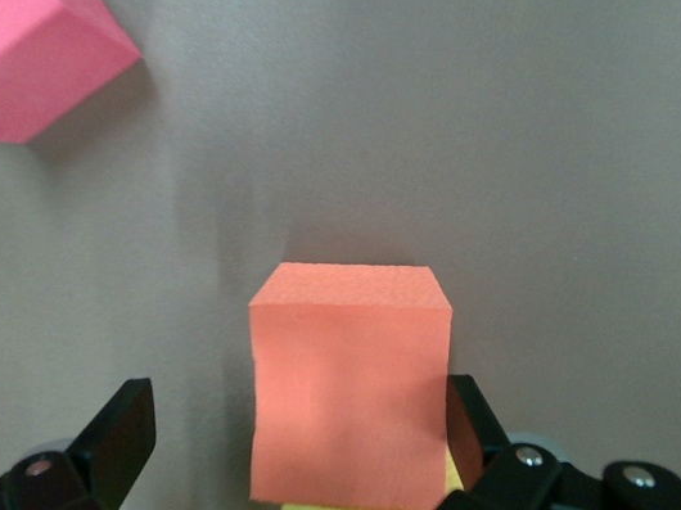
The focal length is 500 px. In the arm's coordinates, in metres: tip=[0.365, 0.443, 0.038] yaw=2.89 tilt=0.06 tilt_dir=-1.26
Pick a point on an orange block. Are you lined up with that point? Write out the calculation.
Orange block: at (351, 339)
Spot straight below the gripper: (300, 384)
Offset right in the image ≈ 0.017 m
Offset up in the image ≈ 0.023 m
Image right, in the arm's axes = (cos(yaw), sin(yaw)) = (cos(2.89), sin(2.89)) = (-0.969, 0.249)
Image up, in the arm's axes = (-sin(yaw), cos(yaw)) = (-0.249, -0.969)
Move = offset right × image right + offset up × image up = 0.017 × (-0.969, 0.249) + 0.023 × (-0.249, -0.969) = (-0.022, -0.018) m
Target = tip + move = (0.365, 0.443) + (-0.022, -0.018) = (0.343, 0.425) m
Length of the move = √((-0.022)² + (-0.018)²) = 0.028 m
Lined up (within 0.02 m)? 0.028 ≥ 0.02, so no
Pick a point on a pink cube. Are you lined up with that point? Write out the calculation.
Pink cube: at (19, 40)
Spot straight below the gripper: (300, 384)
Offset right in the image ≈ -0.078 m
Offset up in the image ≈ 0.109 m
Image right, in the arm's axes = (cos(yaw), sin(yaw)) = (cos(2.89), sin(2.89)) = (-0.969, 0.249)
Image up, in the arm's axes = (-sin(yaw), cos(yaw)) = (-0.249, -0.969)
Move = offset right × image right + offset up × image up = -0.078 × (-0.969, 0.249) + 0.109 × (-0.249, -0.969) = (0.048, -0.125) m
Target = tip + move = (0.365, 0.443) + (0.048, -0.125) = (0.413, 0.318) m
Length of the move = √(0.048² + (-0.125)²) = 0.134 m
Lined up (within 0.02 m)? 0.134 ≥ 0.02, so no
